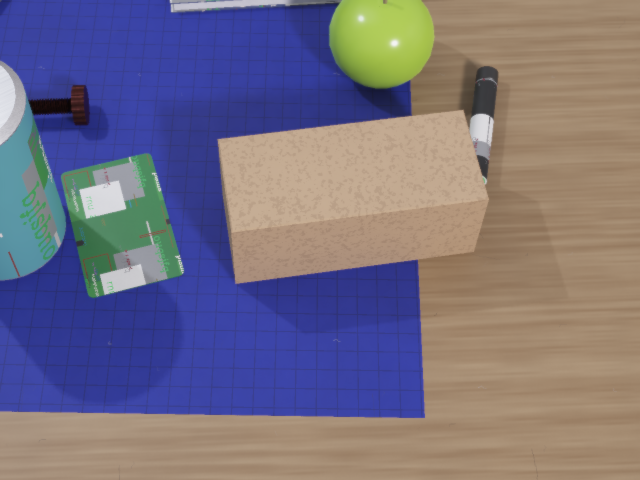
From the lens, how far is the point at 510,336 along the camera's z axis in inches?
24.09

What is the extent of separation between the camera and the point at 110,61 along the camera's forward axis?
0.701 metres

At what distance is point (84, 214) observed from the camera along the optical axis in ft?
2.109

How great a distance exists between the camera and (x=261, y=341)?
1.989ft

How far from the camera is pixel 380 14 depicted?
65.0 centimetres

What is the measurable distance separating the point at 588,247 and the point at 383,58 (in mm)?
161

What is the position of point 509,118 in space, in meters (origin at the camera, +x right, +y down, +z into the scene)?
(0.116, -0.074, 0.687)

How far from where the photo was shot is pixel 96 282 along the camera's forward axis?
621 mm

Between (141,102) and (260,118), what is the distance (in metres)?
0.074

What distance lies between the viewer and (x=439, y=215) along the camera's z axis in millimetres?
595

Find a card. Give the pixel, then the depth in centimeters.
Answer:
[121, 225], 64.0 centimeters

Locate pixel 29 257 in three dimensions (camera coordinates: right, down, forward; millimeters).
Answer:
(-157, 9, 606)

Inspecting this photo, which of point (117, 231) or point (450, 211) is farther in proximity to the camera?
point (117, 231)

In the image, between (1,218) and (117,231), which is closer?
(1,218)

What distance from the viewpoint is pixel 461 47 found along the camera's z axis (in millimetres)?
715

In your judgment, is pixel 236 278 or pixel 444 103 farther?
pixel 444 103

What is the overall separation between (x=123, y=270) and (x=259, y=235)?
3.59 inches

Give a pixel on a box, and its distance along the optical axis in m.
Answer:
(351,195), 0.587 m

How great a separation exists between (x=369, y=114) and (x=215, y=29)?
0.384 feet
